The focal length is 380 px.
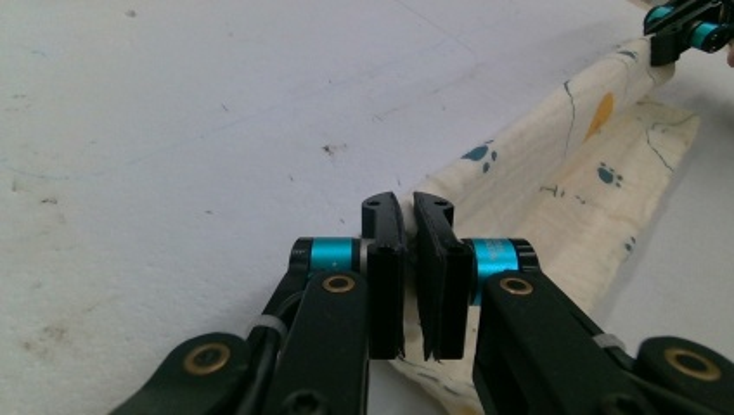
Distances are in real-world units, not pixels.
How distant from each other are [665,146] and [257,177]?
0.884ft

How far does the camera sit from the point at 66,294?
0.404 feet

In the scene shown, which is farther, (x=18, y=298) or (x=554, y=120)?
(x=554, y=120)

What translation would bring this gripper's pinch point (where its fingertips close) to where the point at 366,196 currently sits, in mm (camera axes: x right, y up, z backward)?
(-10, 13, -63)

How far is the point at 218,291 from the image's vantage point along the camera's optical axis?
5.30 inches

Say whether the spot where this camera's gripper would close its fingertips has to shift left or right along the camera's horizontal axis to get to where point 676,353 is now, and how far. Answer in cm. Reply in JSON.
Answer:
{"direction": "right", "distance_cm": 3.7}

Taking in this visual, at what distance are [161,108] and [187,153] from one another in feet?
0.112

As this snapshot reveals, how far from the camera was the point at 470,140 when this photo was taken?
219mm

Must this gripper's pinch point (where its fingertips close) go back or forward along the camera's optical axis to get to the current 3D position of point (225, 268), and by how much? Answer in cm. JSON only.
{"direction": "forward", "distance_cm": 2.7}

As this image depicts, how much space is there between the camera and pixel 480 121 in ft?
0.766

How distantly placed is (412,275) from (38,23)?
24.7 cm

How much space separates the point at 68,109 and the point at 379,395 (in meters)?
0.183

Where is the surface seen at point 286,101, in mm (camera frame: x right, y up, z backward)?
(-45, 59, -207)

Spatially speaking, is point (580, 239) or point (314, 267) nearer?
point (314, 267)

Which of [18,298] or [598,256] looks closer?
[18,298]

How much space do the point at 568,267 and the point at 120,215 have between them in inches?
7.64

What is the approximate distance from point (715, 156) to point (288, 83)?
12.01 inches

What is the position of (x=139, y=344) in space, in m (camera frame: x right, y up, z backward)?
(-0.073, -0.044, -0.119)

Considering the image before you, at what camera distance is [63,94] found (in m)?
0.175

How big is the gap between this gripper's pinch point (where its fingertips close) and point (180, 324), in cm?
7.9

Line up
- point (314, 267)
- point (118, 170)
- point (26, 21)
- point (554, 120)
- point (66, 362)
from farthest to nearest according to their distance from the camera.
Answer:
point (26, 21)
point (554, 120)
point (118, 170)
point (66, 362)
point (314, 267)

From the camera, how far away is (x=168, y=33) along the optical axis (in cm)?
22.2

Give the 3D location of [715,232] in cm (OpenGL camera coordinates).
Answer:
(20.2, -1.4, -21.6)

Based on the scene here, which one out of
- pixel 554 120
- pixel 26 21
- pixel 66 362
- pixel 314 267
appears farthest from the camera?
pixel 26 21

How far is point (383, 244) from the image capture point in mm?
81

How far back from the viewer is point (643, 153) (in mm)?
243

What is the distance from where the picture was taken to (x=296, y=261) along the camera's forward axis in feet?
0.275
